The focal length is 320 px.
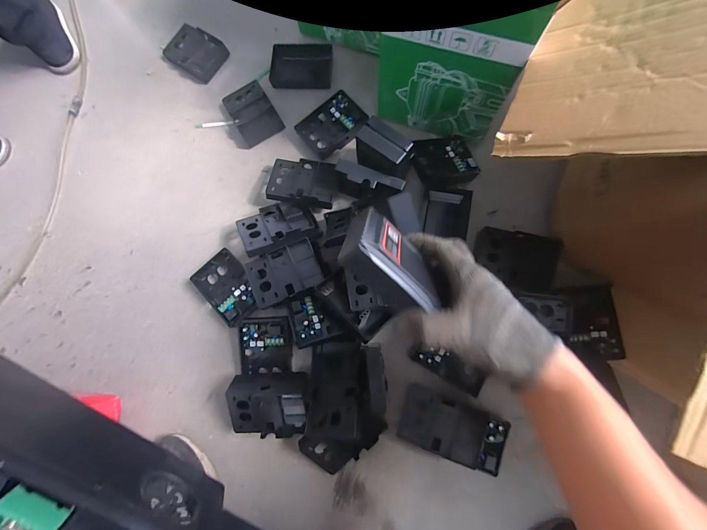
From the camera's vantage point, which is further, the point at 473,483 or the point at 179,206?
the point at 179,206

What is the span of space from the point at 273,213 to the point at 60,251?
43.2 cm

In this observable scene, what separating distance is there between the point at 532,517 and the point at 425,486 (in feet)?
0.57

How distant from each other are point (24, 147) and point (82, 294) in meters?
0.33

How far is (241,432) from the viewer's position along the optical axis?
0.53m

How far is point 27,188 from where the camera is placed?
0.65 meters

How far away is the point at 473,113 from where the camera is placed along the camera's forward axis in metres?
0.54

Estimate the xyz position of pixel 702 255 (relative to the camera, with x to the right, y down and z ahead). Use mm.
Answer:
(395, -11, 366)

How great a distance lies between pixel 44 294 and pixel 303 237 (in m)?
0.52

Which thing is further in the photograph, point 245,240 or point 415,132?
point 415,132

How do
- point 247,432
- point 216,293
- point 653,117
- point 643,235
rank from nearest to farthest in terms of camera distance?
point 653,117
point 643,235
point 247,432
point 216,293

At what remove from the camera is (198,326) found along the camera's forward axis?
60.1cm

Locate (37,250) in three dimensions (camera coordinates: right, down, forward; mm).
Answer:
(-621, -29, 634)

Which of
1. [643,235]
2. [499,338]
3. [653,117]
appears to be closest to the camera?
[499,338]

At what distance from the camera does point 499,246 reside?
0.55 metres

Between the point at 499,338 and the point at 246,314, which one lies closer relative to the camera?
the point at 499,338

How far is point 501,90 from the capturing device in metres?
0.47

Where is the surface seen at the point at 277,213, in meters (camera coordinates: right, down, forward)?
(-0.139, -0.095, 0.593)

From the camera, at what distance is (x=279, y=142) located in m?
0.65

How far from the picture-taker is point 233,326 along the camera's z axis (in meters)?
0.57

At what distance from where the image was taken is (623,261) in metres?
0.47

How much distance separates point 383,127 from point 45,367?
0.74m

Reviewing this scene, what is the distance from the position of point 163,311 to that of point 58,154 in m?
0.40
